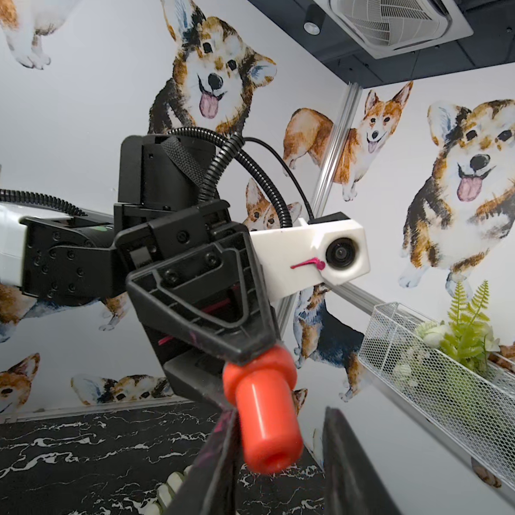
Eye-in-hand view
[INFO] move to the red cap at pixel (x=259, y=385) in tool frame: 1 centimetre left, 1 centimetre up and 1 centimetre forward
